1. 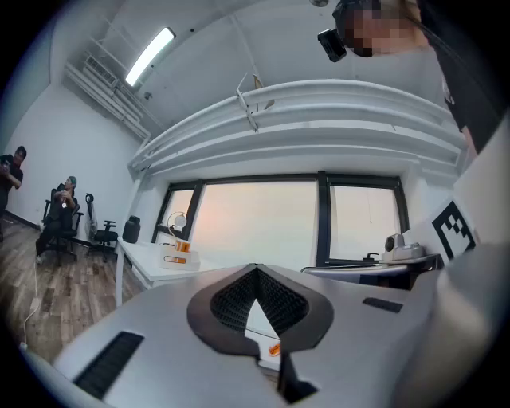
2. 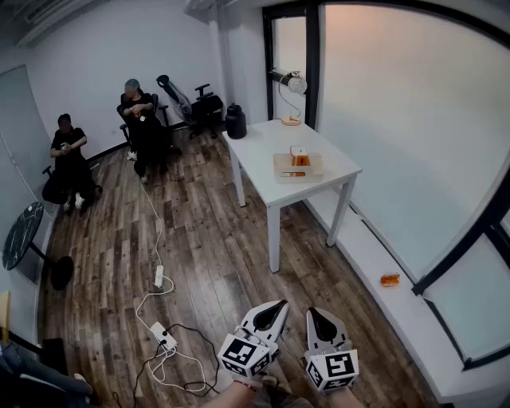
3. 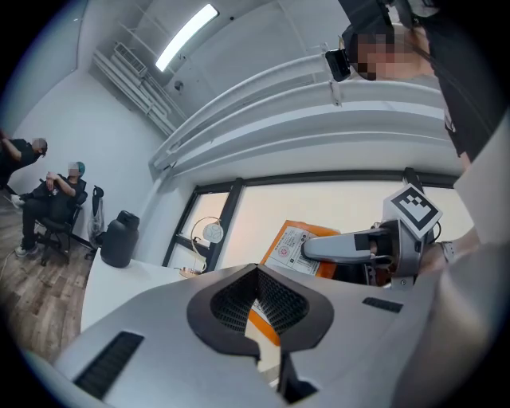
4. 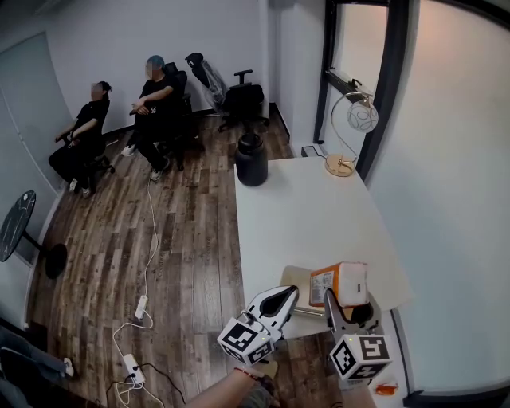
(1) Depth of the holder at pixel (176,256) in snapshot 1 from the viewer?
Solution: 0.562 m
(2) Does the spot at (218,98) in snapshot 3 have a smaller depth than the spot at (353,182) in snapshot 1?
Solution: yes
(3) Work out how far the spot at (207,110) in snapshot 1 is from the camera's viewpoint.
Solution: 0.882 m
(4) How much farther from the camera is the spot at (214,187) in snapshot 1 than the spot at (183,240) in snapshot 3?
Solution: 0.275 m
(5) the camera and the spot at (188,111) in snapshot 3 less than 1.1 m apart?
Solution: no
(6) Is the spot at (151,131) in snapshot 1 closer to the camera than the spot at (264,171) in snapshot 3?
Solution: no
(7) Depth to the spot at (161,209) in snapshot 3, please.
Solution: 1.589 m
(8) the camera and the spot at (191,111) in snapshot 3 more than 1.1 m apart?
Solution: yes
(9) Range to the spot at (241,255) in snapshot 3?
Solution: 1.030 m
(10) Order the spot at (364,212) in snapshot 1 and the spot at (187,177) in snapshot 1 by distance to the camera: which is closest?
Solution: the spot at (364,212) in snapshot 1
